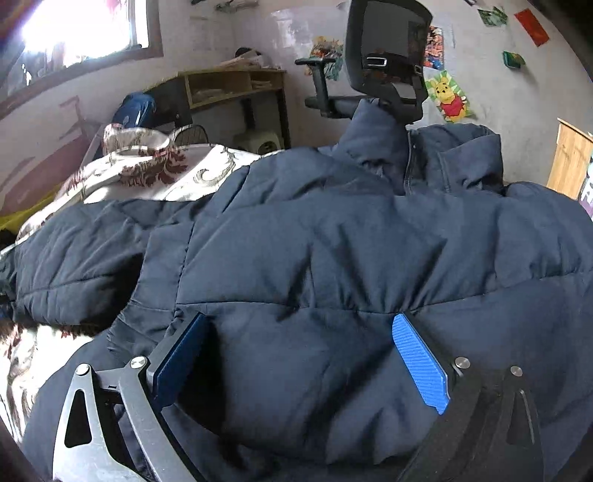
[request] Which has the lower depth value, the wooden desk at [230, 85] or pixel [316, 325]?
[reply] It looks like pixel [316, 325] is nearer.
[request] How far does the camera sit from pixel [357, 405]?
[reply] Around 86 millimetres.
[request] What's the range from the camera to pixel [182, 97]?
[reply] Around 604 millimetres.
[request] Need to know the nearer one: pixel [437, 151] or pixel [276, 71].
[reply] Looks like pixel [437, 151].
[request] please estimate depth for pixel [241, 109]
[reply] Estimated at 1583 millimetres.
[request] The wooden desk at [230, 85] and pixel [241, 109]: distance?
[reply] 811 millimetres
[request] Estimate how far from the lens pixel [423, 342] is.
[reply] 80 millimetres or so.
